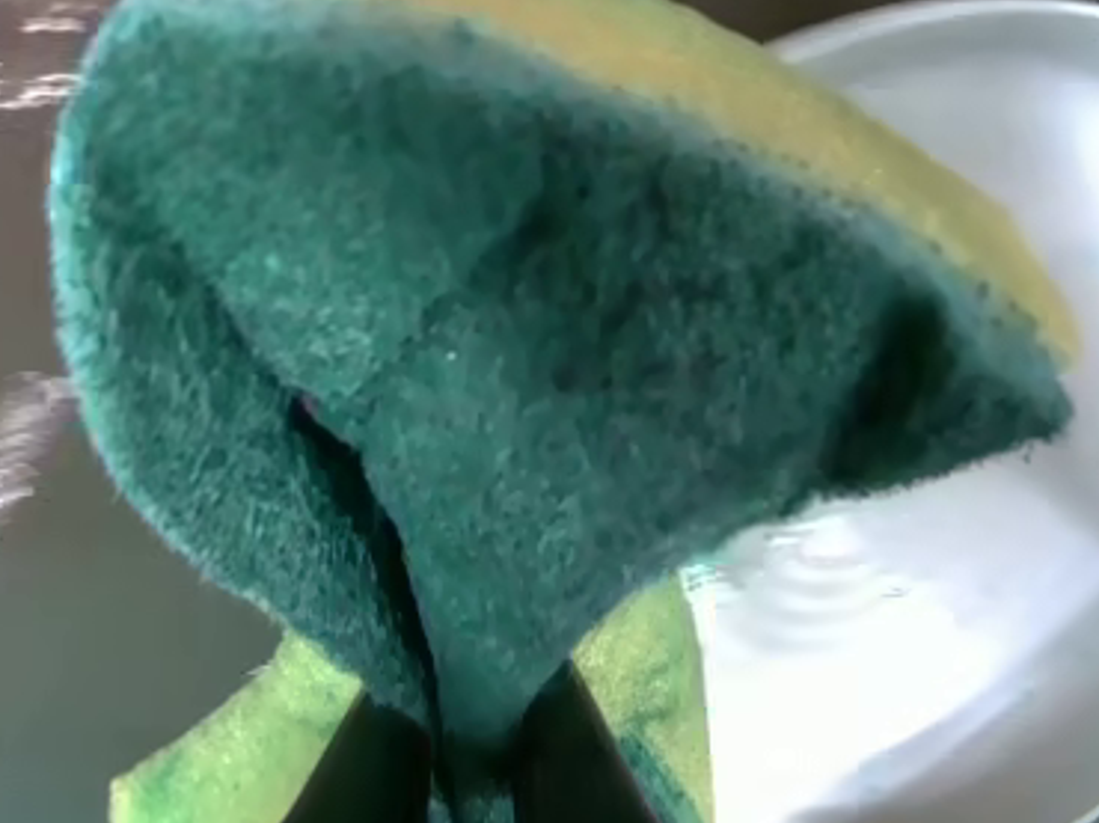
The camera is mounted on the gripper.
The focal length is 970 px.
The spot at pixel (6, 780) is 0 in above the table.
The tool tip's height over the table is 3 in.
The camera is 6 in above the table.
